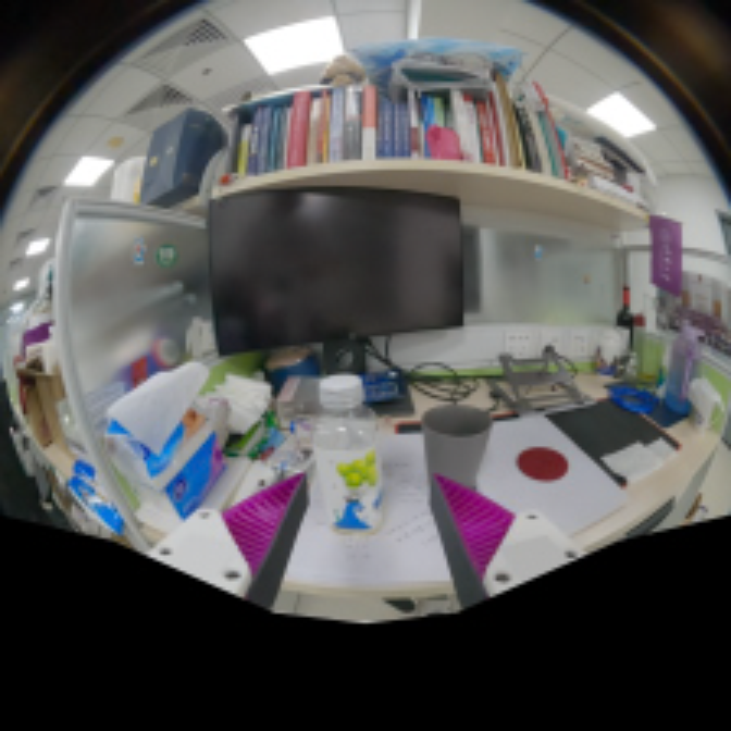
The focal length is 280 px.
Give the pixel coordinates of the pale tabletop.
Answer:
[644,494]

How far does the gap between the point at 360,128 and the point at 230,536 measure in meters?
0.69

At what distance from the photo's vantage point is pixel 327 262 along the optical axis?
0.55 metres

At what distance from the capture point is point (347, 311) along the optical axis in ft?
1.93

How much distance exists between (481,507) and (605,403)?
1.910 feet

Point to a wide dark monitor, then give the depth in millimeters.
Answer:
[337, 265], 556 millimeters

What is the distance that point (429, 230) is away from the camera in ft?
1.95

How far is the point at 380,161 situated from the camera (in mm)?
423

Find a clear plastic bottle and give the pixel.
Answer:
(347, 458)

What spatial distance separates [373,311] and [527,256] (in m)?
0.49

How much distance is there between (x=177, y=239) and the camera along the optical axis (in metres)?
0.55

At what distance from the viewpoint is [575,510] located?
0.23 metres

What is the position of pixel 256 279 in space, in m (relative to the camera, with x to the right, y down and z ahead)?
(-0.219, -0.167, 0.516)

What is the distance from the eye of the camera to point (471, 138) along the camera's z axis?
0.46 metres

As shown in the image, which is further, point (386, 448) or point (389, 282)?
point (389, 282)

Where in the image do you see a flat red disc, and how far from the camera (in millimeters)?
(546, 465), 322 millimeters

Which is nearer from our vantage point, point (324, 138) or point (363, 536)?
point (363, 536)

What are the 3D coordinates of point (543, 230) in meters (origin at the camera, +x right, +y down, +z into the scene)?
(0.521, -0.396, 0.654)

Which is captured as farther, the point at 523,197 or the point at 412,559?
the point at 523,197

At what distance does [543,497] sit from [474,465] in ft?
0.36

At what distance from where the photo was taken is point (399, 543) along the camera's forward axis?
24.3cm
